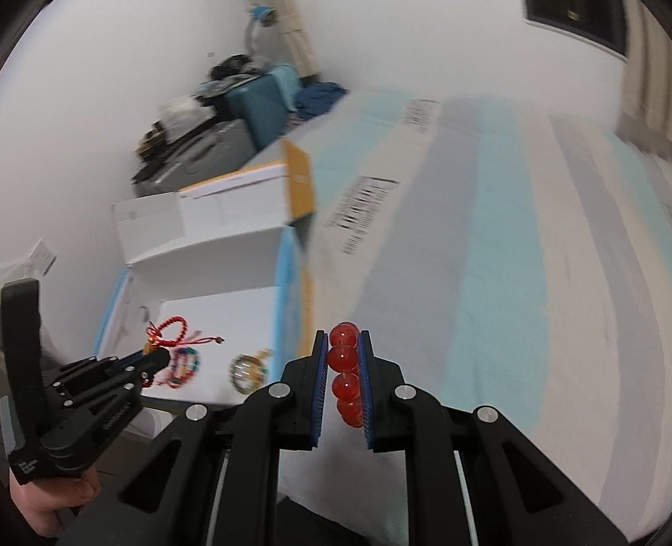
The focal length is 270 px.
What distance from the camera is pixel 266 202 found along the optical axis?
56.8 cm

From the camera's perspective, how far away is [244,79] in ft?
2.77

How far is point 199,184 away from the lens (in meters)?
0.56

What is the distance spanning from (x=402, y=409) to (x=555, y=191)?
703 mm

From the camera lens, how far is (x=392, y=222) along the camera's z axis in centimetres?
49.5

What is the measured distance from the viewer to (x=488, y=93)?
2.592 ft

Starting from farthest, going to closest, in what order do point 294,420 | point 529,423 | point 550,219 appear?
point 550,219 → point 529,423 → point 294,420

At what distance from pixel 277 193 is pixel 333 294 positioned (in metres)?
0.28

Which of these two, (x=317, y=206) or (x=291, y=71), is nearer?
(x=317, y=206)

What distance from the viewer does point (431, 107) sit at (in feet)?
2.71

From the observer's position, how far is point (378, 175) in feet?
2.05

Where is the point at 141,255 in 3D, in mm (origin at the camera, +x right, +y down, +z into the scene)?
(-377, -34, 418)

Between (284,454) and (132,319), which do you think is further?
(132,319)

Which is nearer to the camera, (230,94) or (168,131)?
(168,131)

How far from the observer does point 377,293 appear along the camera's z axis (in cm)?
39.5

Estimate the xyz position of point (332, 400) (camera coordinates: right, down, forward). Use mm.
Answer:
(-5, 157, 307)

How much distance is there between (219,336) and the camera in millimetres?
399

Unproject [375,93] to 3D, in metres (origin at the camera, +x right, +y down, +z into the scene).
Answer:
(0.165, -0.782, 0.972)

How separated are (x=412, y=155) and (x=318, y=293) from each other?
0.49m

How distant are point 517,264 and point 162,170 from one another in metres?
0.97

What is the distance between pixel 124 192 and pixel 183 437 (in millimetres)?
1083

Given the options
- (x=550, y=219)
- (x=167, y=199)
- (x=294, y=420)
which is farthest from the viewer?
(x=167, y=199)

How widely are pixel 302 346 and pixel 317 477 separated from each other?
16.9 cm
